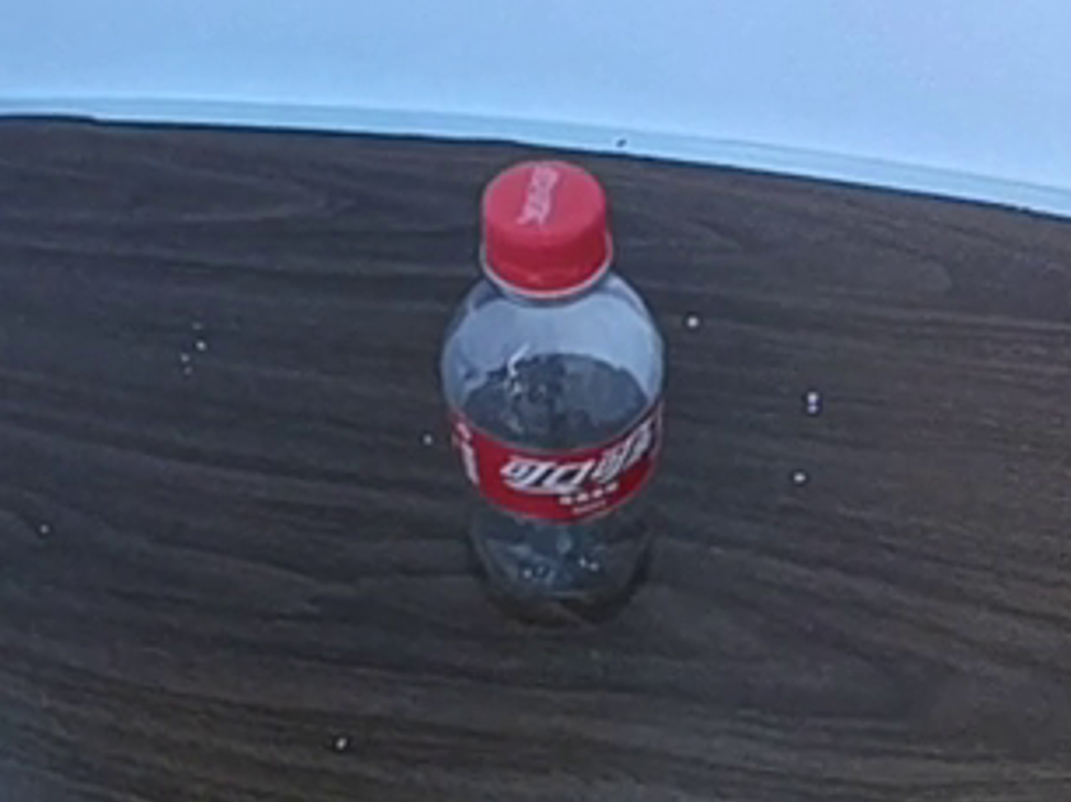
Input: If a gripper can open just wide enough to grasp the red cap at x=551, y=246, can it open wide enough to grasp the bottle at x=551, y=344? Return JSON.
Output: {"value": "no"}
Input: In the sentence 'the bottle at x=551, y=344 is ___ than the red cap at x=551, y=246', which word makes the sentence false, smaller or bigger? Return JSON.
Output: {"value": "smaller"}
